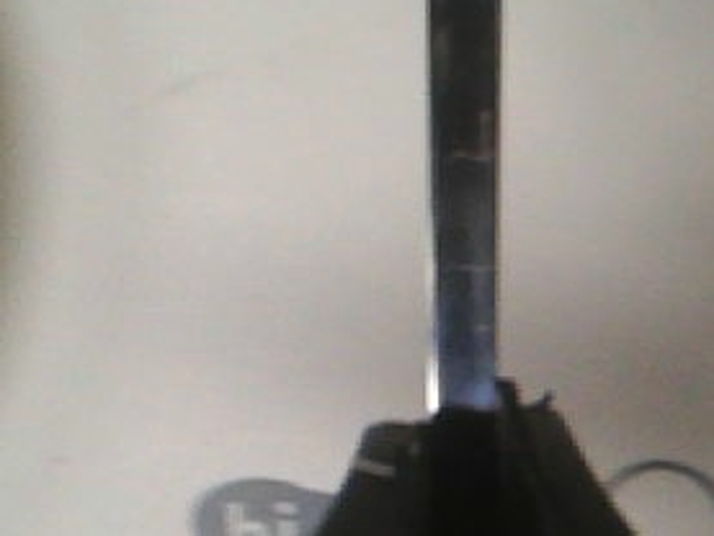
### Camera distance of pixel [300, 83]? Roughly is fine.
Its depth is about 21 centimeters.

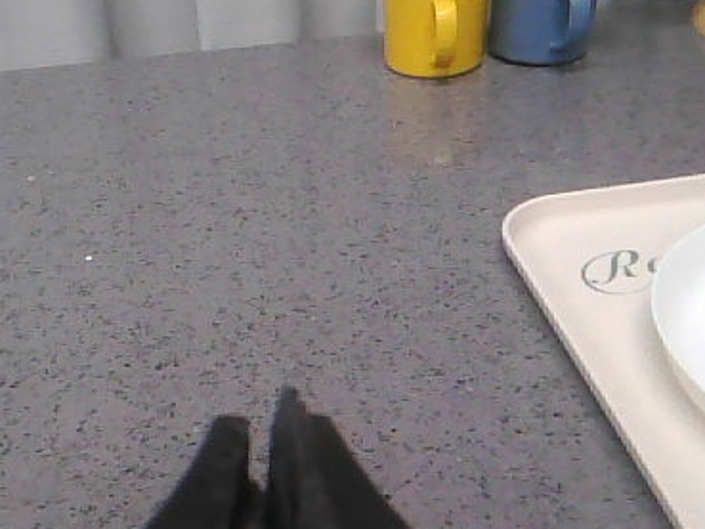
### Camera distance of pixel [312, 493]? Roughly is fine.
Its depth is about 10 centimeters.

